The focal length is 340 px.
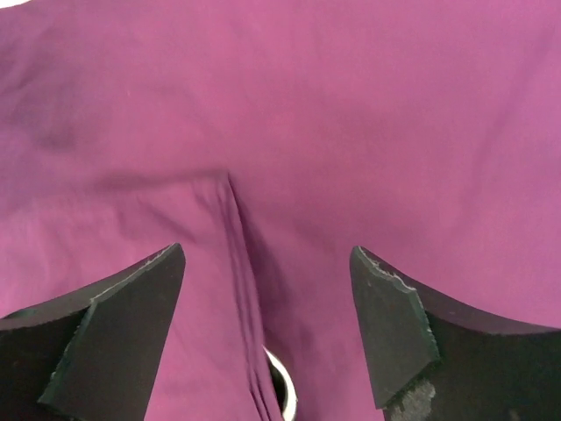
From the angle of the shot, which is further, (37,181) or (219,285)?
(37,181)

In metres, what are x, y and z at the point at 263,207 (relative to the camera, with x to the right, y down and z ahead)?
(-0.014, -0.007, 0.274)

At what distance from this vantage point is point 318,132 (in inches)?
10.44

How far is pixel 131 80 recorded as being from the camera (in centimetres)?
30.6

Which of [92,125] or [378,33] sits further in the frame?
[92,125]

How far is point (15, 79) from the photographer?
1.102 ft

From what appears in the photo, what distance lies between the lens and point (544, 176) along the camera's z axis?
22.7 centimetres

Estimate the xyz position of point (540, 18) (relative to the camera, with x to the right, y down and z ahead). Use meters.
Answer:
(0.175, -0.132, 0.229)

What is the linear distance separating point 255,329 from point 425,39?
24.7cm

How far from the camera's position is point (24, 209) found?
0.33 metres

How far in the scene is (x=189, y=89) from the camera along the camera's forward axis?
0.29 meters

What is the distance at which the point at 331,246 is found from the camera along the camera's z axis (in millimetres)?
260

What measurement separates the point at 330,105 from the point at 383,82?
0.04 metres

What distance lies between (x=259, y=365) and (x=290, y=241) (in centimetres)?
9.3

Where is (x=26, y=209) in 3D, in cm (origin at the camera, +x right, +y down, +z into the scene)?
(-24.6, -0.6, 32.8)

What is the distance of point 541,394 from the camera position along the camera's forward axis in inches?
1.81

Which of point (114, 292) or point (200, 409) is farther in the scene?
point (200, 409)

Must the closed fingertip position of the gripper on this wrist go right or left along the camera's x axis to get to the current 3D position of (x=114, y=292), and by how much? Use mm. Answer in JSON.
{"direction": "left", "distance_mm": 38}

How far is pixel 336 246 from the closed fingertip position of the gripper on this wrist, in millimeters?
120

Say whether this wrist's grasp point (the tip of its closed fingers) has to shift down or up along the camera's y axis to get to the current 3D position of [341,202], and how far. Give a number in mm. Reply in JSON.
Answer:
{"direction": "up", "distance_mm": 27}

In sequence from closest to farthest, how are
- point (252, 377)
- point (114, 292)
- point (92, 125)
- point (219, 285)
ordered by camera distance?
point (114, 292)
point (252, 377)
point (219, 285)
point (92, 125)

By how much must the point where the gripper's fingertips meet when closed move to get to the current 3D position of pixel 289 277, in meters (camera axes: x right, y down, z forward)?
(0.013, 0.031, 0.117)

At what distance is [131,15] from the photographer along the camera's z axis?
0.31 m

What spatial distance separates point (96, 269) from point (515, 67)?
0.37 meters

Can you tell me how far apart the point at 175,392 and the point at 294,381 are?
0.294 ft

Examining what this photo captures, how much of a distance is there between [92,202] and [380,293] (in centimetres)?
29.0

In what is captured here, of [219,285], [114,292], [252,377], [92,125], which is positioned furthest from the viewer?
[92,125]
